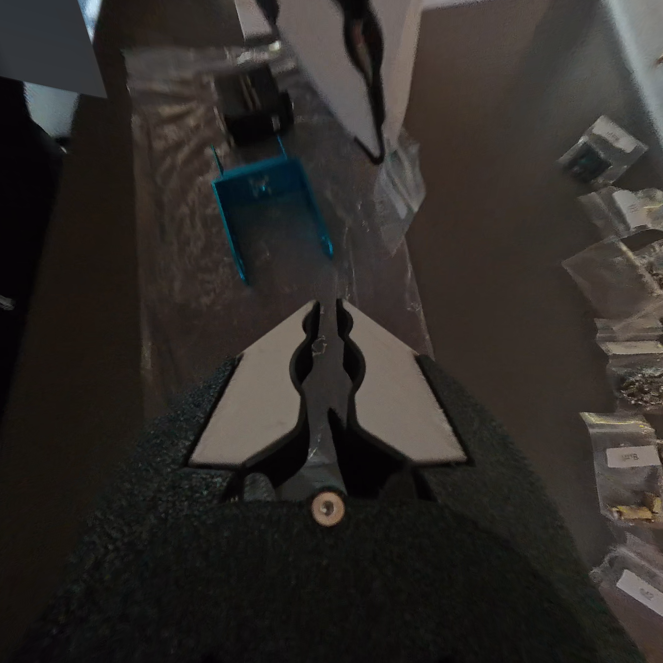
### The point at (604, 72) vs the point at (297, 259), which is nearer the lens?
the point at (297, 259)

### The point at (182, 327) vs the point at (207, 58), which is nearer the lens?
the point at (182, 327)

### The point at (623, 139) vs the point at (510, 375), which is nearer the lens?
the point at (510, 375)

